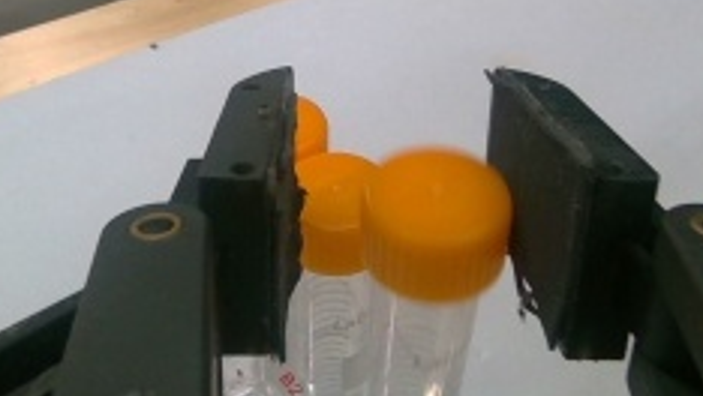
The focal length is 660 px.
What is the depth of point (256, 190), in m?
0.079
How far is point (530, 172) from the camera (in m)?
0.088
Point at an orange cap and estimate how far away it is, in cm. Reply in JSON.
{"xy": [437, 199], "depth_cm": 9.3}
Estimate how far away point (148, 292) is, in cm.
6.3
